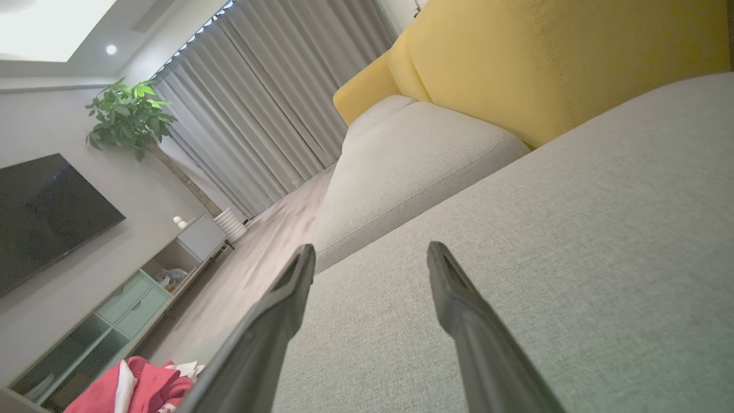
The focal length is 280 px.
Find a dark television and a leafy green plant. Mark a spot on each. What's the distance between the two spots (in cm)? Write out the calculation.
Dark television: pixel (57, 213), depth ≈ 199.2 cm
Leafy green plant: pixel (133, 125), depth ≈ 267.4 cm
Difference in the image plane ≈ 89.1 cm
Depth difference = 267.4 − 199.2 = 68.2 cm
Distance = √(difference in the image plane² + depth difference²) = √(89.1² + 68.2²) = 112.2 cm
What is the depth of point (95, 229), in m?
2.177
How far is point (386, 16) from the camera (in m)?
2.928
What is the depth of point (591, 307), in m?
0.182
